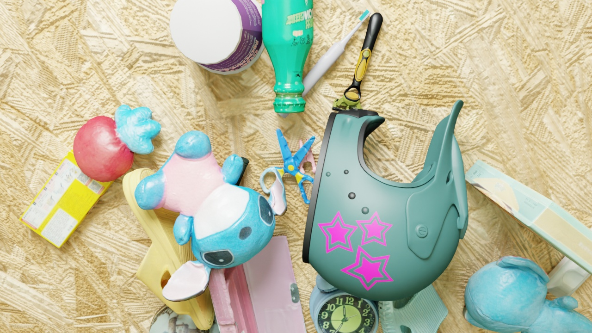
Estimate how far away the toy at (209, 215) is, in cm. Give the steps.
Endpoints: (168, 300), (276, 197)
Actual span ~ 20.5 cm
Apparent span = sqrt((276 - 168)**2 + (300 - 197)**2) = 149 px
Focal length ~ 420 px
Distance = focal length * actual span / apparent span = 420 * 20.5 / 149 = 57.8 cm
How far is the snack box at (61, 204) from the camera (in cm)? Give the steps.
Endpoints: (73, 154), (22, 221)
Actual span ~ 13.2 cm
Apparent span = sqrt((73 - 22)**2 + (221 - 154)**2) = 84 px
Distance = focal length * actual span / apparent span = 420 * 13.2 / 84 = 66.0 cm
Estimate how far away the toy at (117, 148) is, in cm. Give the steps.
Endpoints: (76, 162), (151, 112)
Actual span ~ 13.2 cm
Apparent span = sqrt((151 - 76)**2 + (162 - 112)**2) = 90 px
Distance = focal length * actual span / apparent span = 420 * 13.2 / 90 = 61.6 cm
